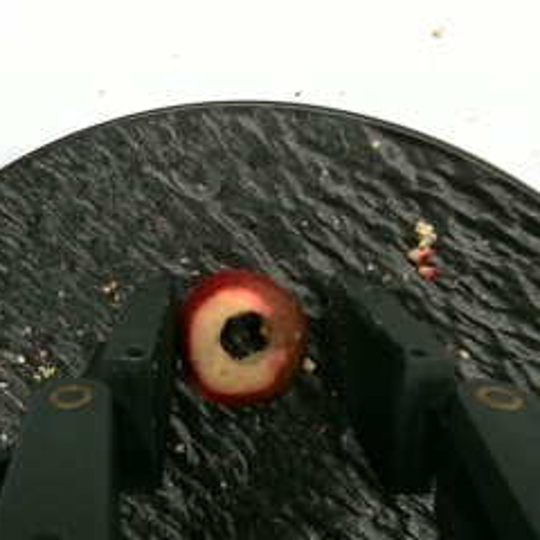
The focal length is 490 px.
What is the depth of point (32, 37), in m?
0.149
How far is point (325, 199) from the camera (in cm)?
11.3
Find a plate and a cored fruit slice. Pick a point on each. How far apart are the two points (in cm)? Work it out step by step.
Plate: pixel (433, 178), depth: about 10.8 cm
Cored fruit slice: pixel (244, 336), depth: about 10.2 cm
Offset across the image: about 5.4 cm
Depth offset = 10.8 - 10.2 = 0.6 cm
Total distance = sqrt(offset across the image^2 + depth offset^2) = sqrt(5.4^2 + 0.6^2) = 5.4 cm
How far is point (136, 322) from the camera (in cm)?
8.0
